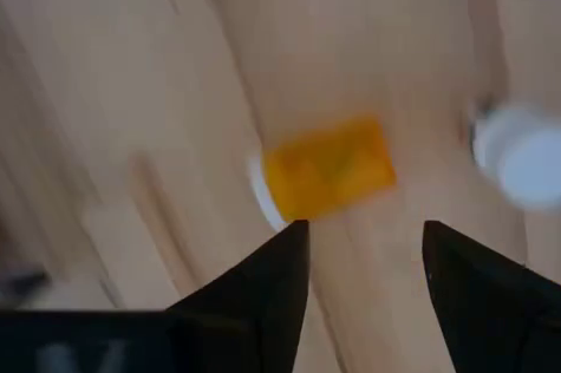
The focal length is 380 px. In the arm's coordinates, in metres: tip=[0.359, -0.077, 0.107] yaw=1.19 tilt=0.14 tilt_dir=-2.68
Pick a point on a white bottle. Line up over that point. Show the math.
White bottle: pixel (533, 159)
Where the gripper would land: (376, 168)
Error right in the picture: about 0.063 m
Error up in the picture: about 0.012 m
Picture right, in the arm's axes = (cos(yaw), sin(yaw)) = (cos(1.19), sin(1.19)) = (0.372, 0.928)
Picture up, in the arm's axes = (-sin(yaw), cos(yaw)) = (-0.928, 0.372)
Move = error right * picture right + error up * picture up = 0.063 * (0.372, 0.928) + 0.012 * (-0.928, 0.372) = (0.012, 0.063) m
Goal = tip + move = (0.359, -0.077) + (0.012, 0.063) = (0.371, -0.014) m
Length of the move = sqrt(0.012^2 + 0.063^2) = 0.064 m
Already lined up (within 0.02 m)? 0.064 >= 0.02, so no
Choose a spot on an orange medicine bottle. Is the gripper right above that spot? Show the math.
Orange medicine bottle: pixel (330, 169)
Where the gripper would land: (376, 168)
Error right in the picture: about -0.023 m
Error up in the picture: about -0.001 m
Picture right, in the arm's axes = (cos(yaw), sin(yaw)) = (cos(1.19), sin(1.19)) = (0.372, 0.928)
Picture up, in the arm's axes = (-sin(yaw), cos(yaw)) = (-0.928, 0.372)
Move = error right * picture right + error up * picture up = -0.023 * (0.372, 0.928) + (-0.001) * (-0.928, 0.372) = (-0.008, -0.022) m
Goal = tip + move = (0.359, -0.077) + (-0.008, -0.022) = (0.351, -0.099) m
Length of the move = sqrt((-0.008)^2 + (-0.022)^2) = 0.023 m
Lined up (within 0.02 m)? 0.023 >= 0.02, so no
